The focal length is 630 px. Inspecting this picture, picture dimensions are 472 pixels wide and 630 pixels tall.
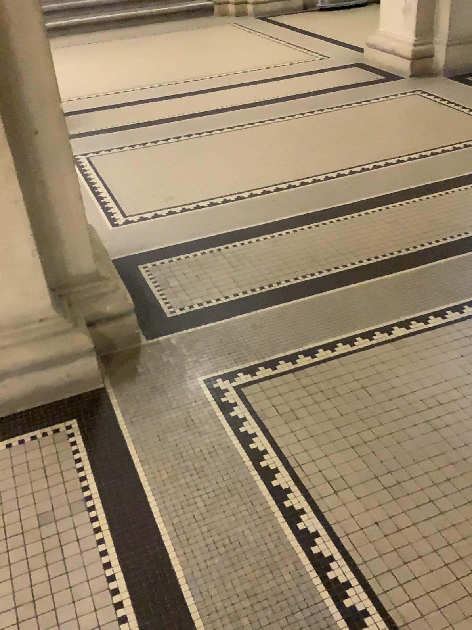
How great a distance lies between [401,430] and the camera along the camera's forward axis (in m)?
1.94

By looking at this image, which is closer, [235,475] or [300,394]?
[235,475]

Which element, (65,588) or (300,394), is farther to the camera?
(300,394)

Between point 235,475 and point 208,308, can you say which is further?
point 208,308

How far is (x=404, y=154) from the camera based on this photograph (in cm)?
392

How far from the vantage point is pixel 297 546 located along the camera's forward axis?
5.30 feet

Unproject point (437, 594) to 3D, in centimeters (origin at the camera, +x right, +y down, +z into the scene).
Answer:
(47, 66, 148)

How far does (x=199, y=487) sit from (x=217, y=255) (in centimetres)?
141

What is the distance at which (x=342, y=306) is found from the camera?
257cm

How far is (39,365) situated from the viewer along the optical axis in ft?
6.89

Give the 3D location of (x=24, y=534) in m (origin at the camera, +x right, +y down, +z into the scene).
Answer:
(-0.57, 0.59, 1.70)

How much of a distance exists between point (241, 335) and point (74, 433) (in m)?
0.74

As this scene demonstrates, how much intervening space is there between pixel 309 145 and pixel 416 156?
70 centimetres

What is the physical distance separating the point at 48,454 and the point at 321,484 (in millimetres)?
841

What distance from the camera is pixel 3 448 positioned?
78.1 inches

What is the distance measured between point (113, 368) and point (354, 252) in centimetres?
127

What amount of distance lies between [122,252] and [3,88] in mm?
1253

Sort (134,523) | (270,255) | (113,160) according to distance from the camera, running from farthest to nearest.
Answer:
1. (113,160)
2. (270,255)
3. (134,523)

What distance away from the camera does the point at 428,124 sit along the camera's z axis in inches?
172

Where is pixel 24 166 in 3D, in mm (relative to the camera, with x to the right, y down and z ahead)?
(-662, -465, 1990)

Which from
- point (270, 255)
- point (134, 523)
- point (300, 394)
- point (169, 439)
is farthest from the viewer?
point (270, 255)

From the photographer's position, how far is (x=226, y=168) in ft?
12.8

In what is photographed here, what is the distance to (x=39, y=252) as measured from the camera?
210cm
